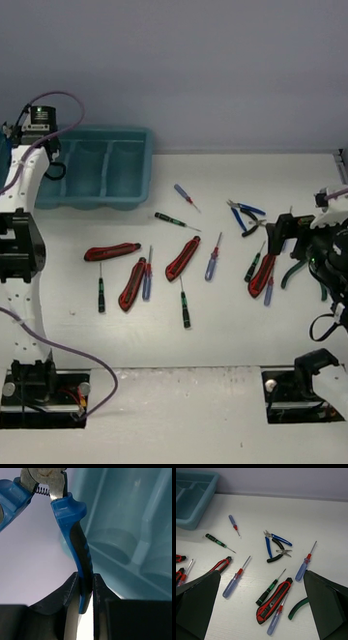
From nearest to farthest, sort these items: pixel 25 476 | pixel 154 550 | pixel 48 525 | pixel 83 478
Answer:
pixel 25 476 < pixel 154 550 < pixel 83 478 < pixel 48 525

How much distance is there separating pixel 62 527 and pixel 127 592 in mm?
155

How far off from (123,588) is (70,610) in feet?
0.517

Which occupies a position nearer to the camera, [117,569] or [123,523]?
[117,569]

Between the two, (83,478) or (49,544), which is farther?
(49,544)

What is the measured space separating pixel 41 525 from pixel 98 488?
0.113 metres

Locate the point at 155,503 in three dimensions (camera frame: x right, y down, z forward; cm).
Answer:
(8.7, -6.4, 20.3)

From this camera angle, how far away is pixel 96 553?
0.293m

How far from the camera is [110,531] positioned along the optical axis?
315 millimetres

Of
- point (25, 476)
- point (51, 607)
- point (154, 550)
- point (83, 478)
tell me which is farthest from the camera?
point (83, 478)

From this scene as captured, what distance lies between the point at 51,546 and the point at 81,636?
0.263 m

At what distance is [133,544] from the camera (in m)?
0.278

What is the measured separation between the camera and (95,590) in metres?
0.099

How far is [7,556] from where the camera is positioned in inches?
10.17

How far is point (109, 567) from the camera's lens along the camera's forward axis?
0.256m

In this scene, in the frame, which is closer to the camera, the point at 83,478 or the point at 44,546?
the point at 83,478

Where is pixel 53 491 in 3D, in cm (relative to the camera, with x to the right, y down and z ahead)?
(-1.9, -3.6, 9.6)

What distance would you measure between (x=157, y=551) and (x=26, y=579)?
0.227m

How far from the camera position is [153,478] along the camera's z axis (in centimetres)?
23.5

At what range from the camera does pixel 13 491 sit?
9.9 centimetres

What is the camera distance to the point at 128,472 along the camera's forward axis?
0.880ft

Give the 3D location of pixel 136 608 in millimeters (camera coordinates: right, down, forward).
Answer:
(10, 11, 33)

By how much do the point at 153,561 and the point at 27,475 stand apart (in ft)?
0.698
